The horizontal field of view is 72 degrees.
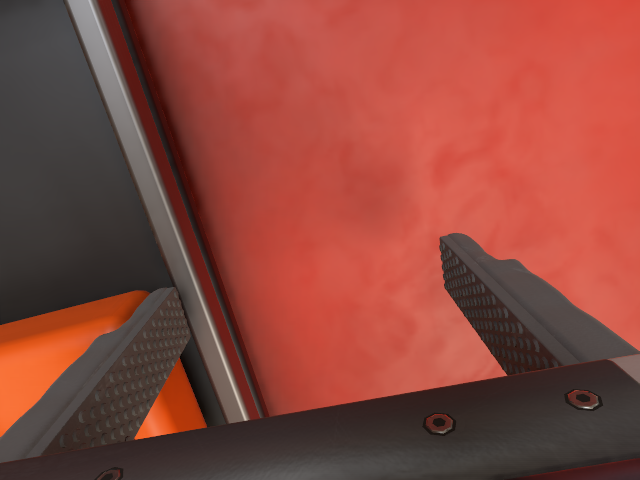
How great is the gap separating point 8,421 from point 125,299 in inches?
2.39

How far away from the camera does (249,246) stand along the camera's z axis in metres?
0.241

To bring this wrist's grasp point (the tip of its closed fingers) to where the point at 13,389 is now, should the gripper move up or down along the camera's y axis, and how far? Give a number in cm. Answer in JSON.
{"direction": "down", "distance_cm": 3.5}

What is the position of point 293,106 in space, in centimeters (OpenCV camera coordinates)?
(-1.3, -6.7, 22.1)

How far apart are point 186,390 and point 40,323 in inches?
2.56

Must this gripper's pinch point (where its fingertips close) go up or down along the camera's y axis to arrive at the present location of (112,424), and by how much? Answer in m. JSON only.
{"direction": "down", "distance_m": 0.030}

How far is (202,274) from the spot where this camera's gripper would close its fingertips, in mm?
54

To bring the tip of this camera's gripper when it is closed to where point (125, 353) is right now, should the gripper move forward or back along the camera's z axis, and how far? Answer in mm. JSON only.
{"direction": "back", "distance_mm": 49}

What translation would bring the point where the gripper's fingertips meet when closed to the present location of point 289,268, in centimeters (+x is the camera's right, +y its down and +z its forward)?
(-1.3, -0.4, 6.0)

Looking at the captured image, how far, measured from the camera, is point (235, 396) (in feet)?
0.702

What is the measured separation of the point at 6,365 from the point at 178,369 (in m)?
0.062

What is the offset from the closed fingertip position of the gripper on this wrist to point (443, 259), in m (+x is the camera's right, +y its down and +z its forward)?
(0.053, -0.012, -0.007)

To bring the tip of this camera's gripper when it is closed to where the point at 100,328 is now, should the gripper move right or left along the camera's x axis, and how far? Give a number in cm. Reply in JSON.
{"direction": "left", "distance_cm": 7.6}

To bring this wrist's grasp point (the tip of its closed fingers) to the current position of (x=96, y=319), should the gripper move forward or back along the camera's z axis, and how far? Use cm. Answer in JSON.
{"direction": "back", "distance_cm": 2.1}

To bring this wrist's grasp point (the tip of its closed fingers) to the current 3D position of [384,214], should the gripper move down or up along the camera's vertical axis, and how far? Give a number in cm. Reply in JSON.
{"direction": "up", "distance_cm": 3.4}

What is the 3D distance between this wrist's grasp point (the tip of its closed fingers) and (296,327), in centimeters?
7.7

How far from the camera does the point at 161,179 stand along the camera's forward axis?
0.186 m

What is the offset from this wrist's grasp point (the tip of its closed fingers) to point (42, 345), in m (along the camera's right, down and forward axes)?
(-0.097, 0.018, -0.024)

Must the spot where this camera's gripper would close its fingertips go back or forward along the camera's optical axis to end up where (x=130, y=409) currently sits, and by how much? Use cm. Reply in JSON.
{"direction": "back", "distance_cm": 5.3}

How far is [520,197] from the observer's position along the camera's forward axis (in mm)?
235
